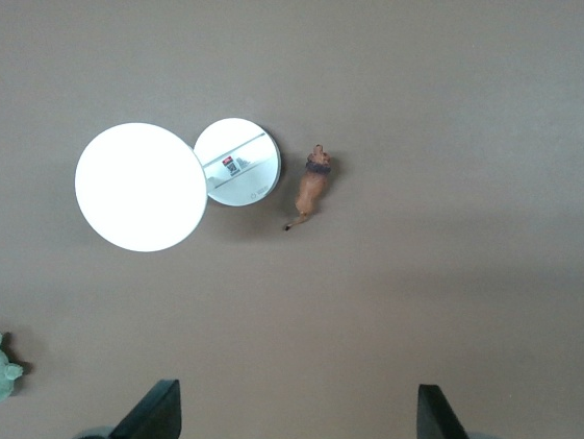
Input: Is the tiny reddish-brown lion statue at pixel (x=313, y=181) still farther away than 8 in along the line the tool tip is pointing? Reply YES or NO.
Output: YES.
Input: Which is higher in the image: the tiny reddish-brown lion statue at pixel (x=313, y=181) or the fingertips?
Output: The tiny reddish-brown lion statue at pixel (x=313, y=181).
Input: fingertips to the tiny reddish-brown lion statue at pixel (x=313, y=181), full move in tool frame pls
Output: Left 0.2 in, up 4.9 in, forward 14.8 in.
